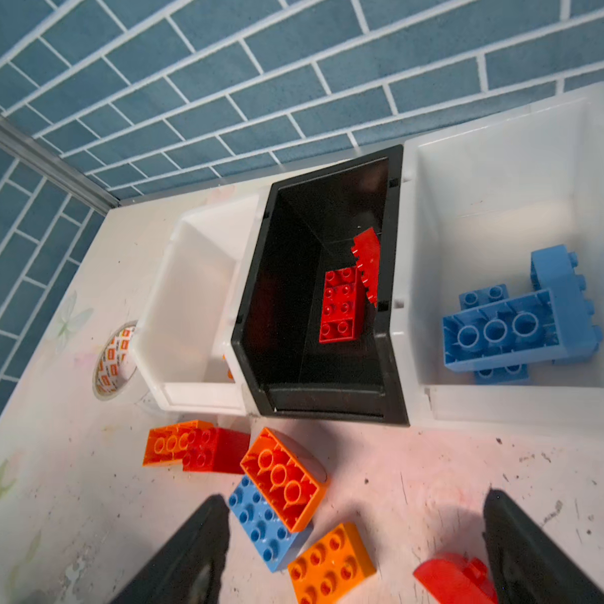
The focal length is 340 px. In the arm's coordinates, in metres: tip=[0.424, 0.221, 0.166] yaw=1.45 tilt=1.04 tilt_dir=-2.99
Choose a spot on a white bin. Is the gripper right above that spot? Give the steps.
White bin: at (512, 408)
Where the gripper would land: (449, 515)
Error right in the image ≈ 0.049 m
Error up in the image ≈ 0.048 m
Image right, in the arm's axes = (cos(yaw), sin(yaw)) = (cos(1.45), sin(1.45)) = (0.121, 0.993)
Image up, in the arm's axes = (-sin(yaw), cos(yaw)) = (-0.993, 0.121)
Move = error right × image right + error up × image up = 0.049 × (0.121, 0.993) + 0.048 × (-0.993, 0.121) = (-0.042, 0.054) m
Goal = tip + move = (0.424, 0.221) + (-0.042, 0.054) = (0.382, 0.275) m
Length of the move = √((-0.042)² + 0.054²) = 0.068 m
Lined up (within 0.02 m)? 0.068 ≥ 0.02, so no
